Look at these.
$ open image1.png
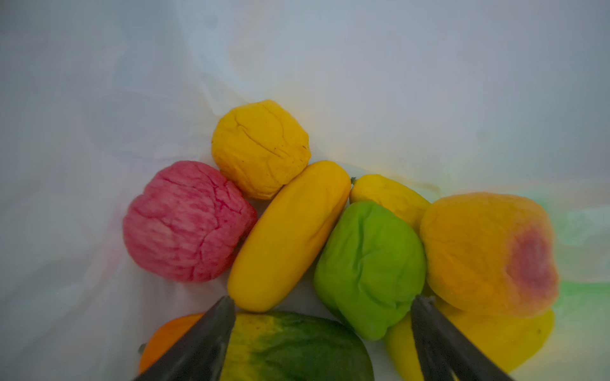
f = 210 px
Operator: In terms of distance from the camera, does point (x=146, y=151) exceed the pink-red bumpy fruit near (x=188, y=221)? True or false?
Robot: true
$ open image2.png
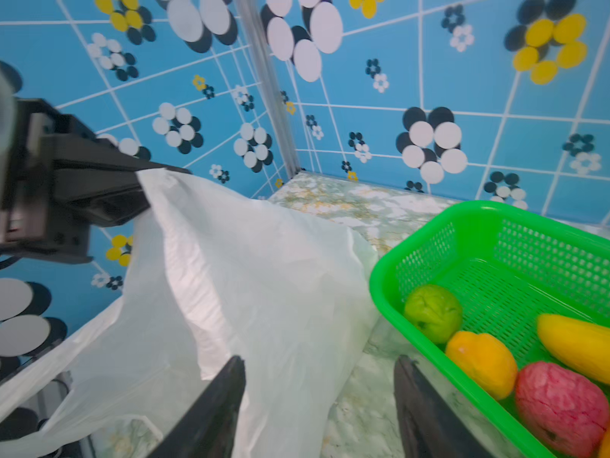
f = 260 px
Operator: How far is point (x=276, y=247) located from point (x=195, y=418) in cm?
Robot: about 18.6 centimetres
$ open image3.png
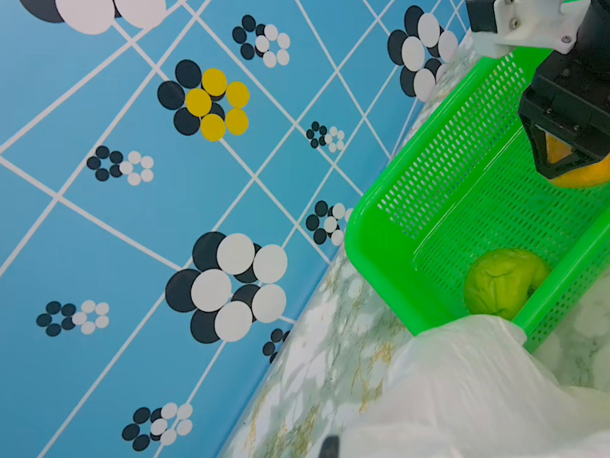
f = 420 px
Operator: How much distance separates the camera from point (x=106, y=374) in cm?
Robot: about 54.0 centimetres
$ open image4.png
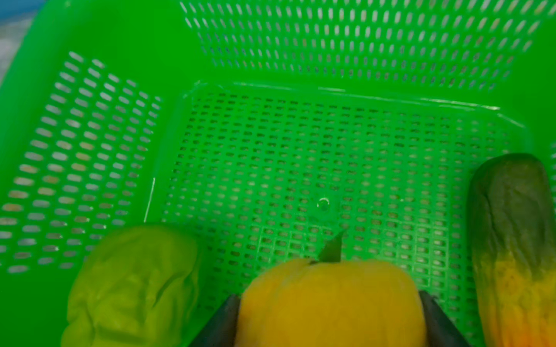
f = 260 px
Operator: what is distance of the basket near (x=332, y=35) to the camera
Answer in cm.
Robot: about 17.4 centimetres
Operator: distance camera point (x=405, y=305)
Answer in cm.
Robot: about 7.6 centimetres
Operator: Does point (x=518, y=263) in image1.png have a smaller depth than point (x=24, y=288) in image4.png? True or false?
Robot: true
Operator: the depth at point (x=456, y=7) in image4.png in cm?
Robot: about 13.2 centimetres
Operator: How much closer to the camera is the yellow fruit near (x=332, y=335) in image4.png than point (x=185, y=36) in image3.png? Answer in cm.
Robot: 46.0 centimetres
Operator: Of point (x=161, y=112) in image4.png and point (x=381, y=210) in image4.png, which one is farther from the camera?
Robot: point (x=161, y=112) in image4.png
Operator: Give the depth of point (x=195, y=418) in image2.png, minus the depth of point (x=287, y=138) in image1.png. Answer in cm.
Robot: -9.0 centimetres
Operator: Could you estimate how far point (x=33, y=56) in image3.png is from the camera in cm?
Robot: about 46.0 centimetres
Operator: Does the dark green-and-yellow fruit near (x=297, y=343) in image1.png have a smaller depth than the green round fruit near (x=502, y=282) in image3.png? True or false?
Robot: true
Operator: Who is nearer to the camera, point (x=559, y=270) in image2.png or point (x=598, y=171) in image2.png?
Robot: point (x=559, y=270) in image2.png
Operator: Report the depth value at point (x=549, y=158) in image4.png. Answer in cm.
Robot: about 15.2 centimetres
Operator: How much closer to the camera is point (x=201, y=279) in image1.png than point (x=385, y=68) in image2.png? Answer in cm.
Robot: 41.3 centimetres
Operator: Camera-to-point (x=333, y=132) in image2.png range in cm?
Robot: about 72.7 centimetres
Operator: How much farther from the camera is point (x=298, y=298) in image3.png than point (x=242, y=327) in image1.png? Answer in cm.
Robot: 55.4 centimetres
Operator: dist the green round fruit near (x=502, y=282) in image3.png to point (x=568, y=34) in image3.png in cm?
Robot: about 18.7 centimetres
